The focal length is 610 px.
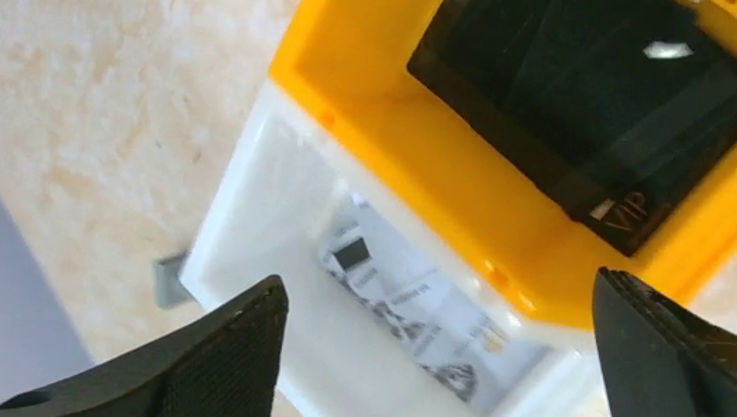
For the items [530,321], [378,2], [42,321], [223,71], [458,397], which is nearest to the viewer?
[530,321]

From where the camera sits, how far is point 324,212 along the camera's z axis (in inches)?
13.17

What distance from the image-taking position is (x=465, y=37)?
271 mm

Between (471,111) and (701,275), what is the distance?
121 mm

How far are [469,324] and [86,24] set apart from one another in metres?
0.338

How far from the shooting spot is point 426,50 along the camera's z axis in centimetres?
28.4

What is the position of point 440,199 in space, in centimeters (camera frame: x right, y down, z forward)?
(2.6, -0.3, 21.9)

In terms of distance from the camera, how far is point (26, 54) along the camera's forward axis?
49.8cm

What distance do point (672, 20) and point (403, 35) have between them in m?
0.116

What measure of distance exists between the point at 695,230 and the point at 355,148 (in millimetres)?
124

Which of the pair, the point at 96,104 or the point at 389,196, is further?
the point at 96,104

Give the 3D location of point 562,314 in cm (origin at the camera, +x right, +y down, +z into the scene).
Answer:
(6.8, 3.7, 20.5)

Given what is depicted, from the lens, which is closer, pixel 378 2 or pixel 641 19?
pixel 641 19

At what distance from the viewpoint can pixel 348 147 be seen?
0.231 metres

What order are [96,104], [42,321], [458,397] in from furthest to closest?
1. [42,321]
2. [96,104]
3. [458,397]

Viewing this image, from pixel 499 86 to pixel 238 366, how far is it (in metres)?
0.192

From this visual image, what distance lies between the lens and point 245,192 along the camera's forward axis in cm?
27.8

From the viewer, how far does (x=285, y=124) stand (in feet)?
0.839

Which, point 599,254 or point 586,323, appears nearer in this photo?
point 586,323

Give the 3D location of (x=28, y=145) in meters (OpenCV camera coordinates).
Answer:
(-0.270, -0.050, 0.525)

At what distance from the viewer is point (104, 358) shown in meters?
0.530

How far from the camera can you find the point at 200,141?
1.322ft

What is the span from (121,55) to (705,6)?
0.365 meters
